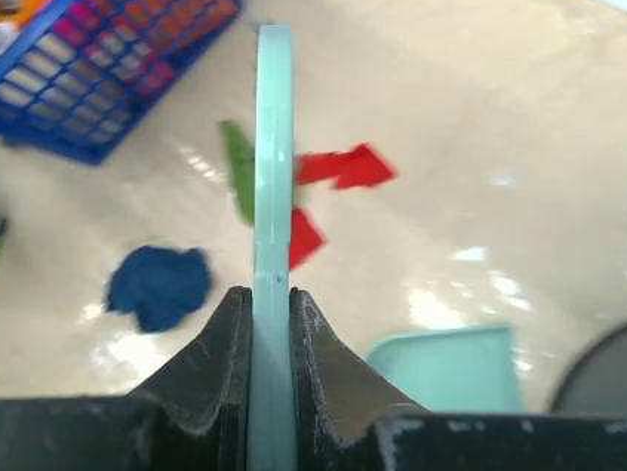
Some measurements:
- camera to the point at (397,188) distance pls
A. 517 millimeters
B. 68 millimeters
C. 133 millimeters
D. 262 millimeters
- A
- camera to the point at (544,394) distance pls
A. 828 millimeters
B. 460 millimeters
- B
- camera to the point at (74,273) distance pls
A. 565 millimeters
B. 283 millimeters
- A
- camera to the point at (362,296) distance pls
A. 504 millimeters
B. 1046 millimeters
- A
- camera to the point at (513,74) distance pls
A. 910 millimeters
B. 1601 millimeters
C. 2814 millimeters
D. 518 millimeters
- D
